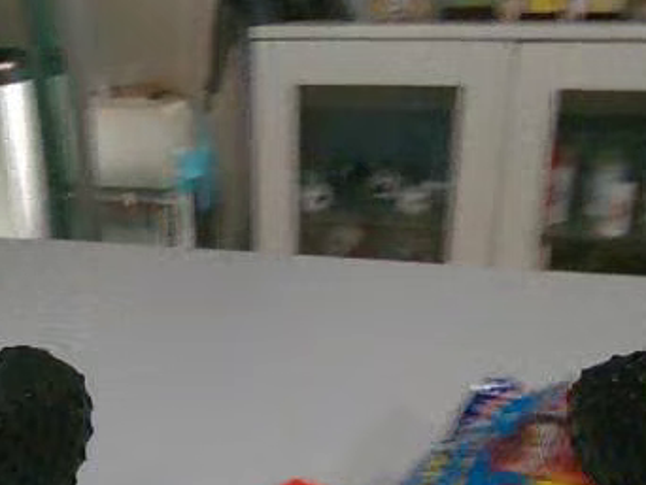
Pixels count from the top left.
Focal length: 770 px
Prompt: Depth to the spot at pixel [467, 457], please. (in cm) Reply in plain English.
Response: Roughly 27.3 cm from the viewpoint.

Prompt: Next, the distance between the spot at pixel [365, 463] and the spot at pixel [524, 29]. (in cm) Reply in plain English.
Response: Estimated: 79.3 cm.

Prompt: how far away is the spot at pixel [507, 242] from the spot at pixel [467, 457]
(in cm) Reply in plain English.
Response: Around 85.9 cm.

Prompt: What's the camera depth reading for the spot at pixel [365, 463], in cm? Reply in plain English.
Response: Looks like 36.7 cm.

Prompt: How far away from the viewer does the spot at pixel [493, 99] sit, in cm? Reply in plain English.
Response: I'd estimate 104.6 cm.

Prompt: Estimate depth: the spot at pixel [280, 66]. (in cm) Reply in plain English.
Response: The spot at pixel [280, 66] sits about 108.7 cm away.

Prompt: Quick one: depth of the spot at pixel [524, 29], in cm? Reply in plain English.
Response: 102.3 cm.

